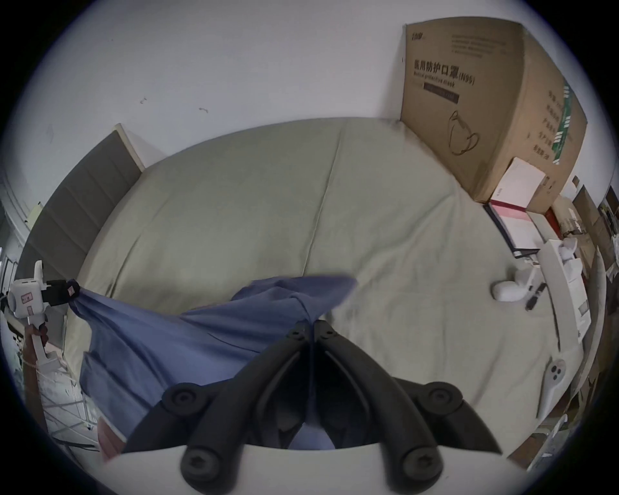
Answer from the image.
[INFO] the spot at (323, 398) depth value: 0.07 m
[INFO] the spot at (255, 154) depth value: 0.51 m
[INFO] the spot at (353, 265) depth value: 0.27 m
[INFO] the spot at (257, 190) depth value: 0.40 m
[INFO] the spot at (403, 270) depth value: 0.25 m
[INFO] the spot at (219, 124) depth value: 0.69 m
